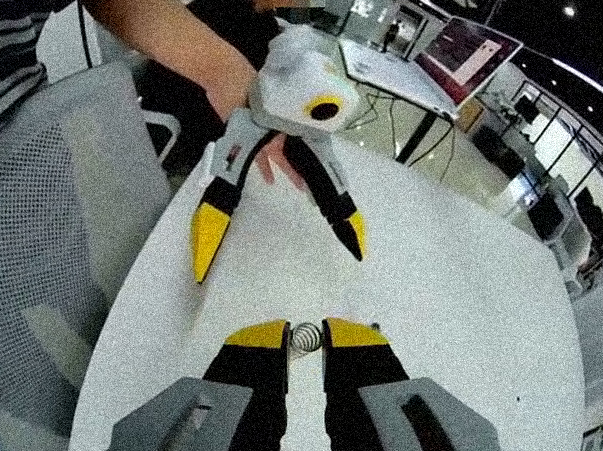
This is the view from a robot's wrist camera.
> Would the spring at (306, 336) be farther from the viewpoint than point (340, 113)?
No.
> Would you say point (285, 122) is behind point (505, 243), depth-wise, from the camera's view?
No.
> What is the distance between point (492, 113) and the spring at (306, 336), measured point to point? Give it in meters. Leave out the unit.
5.369
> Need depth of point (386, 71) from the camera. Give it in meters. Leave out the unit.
0.477
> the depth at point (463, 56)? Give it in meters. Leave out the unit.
0.438
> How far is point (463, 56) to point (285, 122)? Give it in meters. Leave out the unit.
0.589
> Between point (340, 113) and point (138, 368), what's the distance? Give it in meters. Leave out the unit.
0.274
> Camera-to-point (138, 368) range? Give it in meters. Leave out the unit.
0.163
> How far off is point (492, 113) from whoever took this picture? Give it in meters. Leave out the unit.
3.494
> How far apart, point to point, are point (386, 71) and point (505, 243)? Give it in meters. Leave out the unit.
0.515
